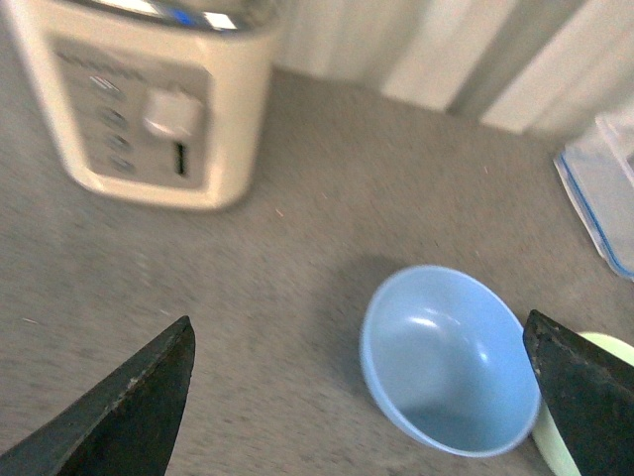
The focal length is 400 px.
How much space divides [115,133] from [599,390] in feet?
0.948

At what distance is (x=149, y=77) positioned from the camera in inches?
9.13

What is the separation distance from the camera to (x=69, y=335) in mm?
275

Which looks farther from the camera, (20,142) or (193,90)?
(20,142)

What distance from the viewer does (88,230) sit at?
0.324 meters

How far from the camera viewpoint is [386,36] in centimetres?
46.4

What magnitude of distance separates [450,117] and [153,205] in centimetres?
43.7

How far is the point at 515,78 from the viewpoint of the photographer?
20.36 inches

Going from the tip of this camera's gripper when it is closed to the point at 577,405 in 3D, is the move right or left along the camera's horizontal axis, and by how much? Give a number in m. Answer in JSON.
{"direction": "right", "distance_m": 0.045}

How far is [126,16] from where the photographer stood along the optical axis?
0.684ft

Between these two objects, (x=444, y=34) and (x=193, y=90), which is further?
(x=444, y=34)

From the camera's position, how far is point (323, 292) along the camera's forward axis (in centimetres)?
35.5

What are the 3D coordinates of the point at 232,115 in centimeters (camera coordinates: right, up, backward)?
(-5.5, 8.3, -25.5)

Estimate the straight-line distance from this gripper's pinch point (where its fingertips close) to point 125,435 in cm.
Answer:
5.5

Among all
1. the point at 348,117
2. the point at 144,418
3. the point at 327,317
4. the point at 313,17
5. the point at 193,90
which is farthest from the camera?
the point at 348,117

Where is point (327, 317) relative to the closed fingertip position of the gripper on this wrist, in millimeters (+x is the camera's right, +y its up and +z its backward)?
(0, -43, -240)

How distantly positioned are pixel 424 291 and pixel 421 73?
0.313m

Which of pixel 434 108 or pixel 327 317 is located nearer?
pixel 327 317

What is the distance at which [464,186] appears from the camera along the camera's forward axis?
0.504 metres

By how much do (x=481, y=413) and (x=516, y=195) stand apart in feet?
1.089

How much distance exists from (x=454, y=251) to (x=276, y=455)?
0.279 meters

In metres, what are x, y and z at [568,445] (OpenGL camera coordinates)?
(0.054, -0.044, -0.084)

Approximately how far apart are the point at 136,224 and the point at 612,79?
0.600 m

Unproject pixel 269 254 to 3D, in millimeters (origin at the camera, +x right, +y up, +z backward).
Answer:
(-43, -10, -362)

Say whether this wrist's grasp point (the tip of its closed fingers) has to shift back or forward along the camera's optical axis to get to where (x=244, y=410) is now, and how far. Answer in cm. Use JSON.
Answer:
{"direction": "forward", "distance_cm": 17.9}

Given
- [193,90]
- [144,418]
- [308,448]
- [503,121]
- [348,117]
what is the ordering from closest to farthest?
1. [144,418]
2. [193,90]
3. [308,448]
4. [348,117]
5. [503,121]

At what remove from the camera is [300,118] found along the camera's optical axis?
1.592 feet
